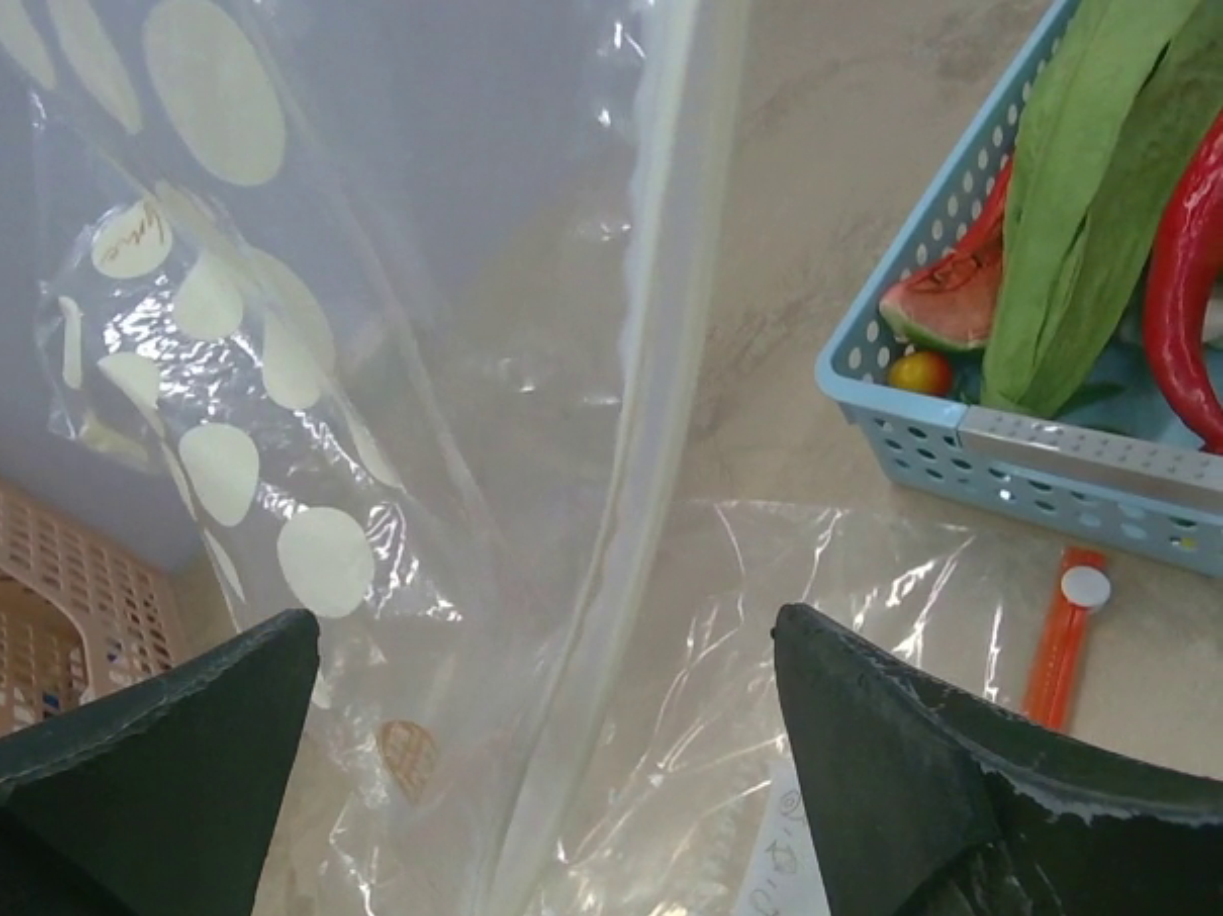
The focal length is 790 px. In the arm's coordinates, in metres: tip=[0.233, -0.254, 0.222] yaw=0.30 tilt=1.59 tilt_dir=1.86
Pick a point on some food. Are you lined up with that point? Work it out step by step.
Food: pixel (924, 373)
Going straight down, the gripper lands at: (843, 900)
Offset right in the picture ≈ 0.091 m
Offset up in the picture ≈ 0.174 m
Picture right, in the arm's axes = (cos(yaw), sin(yaw)) = (cos(0.30), sin(0.30)) = (0.955, 0.296)
Picture up, in the arm's axes = (-sin(yaw), cos(yaw)) = (-0.296, 0.955)
Move = offset right × picture right + offset up × picture up = 0.091 × (0.955, 0.296) + 0.174 × (-0.296, 0.955) = (0.035, 0.193) m
Target = tip + move = (0.233, -0.254) + (0.035, 0.193) = (0.268, -0.061) m
Distance to move = √(0.035² + 0.193²) = 0.196 m
Lined up (within 0.02 m)? 0.196 ≥ 0.02, so no
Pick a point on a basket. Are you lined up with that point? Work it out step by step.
Basket: pixel (1116, 486)
Going straight down, the gripper lands at: (843, 900)
Offset right in the picture ≈ 0.126 m
Offset up in the picture ≈ 0.081 m
Picture right, in the arm's axes = (cos(yaw), sin(yaw)) = (cos(0.30), sin(0.30)) = (0.955, 0.296)
Picture up, in the arm's axes = (-sin(yaw), cos(yaw)) = (-0.296, 0.955)
Move = offset right × picture right + offset up × picture up = 0.126 × (0.955, 0.296) + 0.081 × (-0.296, 0.955) = (0.096, 0.115) m
Target = tip + move = (0.233, -0.254) + (0.096, 0.115) = (0.329, -0.139) m
Distance to move = √(0.096² + 0.115²) = 0.150 m
Lined up (within 0.02 m)? 0.150 ≥ 0.02, so no
